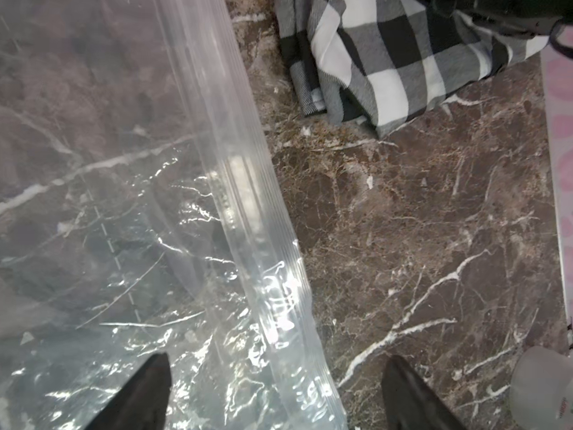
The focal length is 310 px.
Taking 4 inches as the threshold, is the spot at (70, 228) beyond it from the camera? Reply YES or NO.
YES

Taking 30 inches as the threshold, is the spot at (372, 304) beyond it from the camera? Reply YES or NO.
NO

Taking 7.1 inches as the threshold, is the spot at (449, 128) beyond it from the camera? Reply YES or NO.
YES

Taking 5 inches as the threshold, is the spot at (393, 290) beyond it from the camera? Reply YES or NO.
YES

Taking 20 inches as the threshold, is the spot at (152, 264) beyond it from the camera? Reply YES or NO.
NO

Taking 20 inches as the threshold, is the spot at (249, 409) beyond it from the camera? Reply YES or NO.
NO

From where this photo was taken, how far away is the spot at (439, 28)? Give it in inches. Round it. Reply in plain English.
From where the picture was taken, the spot at (439, 28) is about 9 inches away.

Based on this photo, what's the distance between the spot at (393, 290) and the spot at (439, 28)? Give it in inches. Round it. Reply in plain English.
The distance from the spot at (393, 290) to the spot at (439, 28) is 9 inches.

